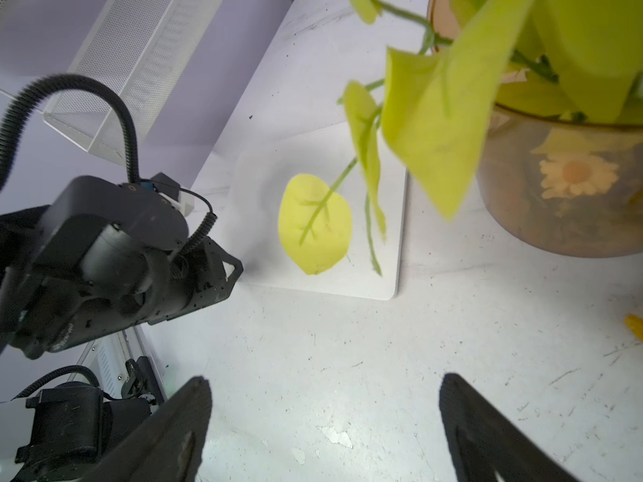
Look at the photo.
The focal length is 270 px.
The surface at (160,335) appears at a camera distance of 46.8cm.
The surface at (19,293) appears at a camera distance of 15.7cm.
The surface at (454,326) appears at a camera distance of 23.3cm.
The surface at (237,440) appears at a camera distance of 31.8cm.
